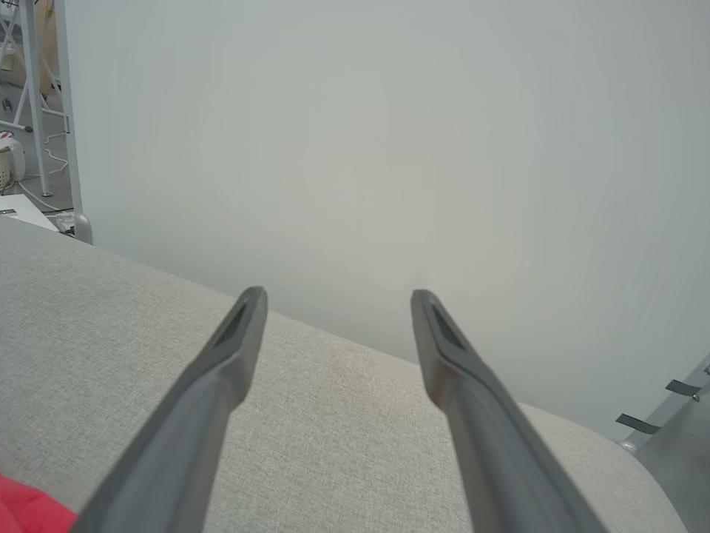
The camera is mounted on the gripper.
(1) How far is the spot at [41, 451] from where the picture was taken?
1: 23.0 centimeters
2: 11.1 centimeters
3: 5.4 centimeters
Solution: 1
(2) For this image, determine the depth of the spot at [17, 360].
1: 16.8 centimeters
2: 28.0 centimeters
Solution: 2
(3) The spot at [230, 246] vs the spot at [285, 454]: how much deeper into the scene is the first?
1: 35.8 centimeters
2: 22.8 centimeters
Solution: 1
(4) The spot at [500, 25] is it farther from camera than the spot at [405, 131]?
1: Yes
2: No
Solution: 2
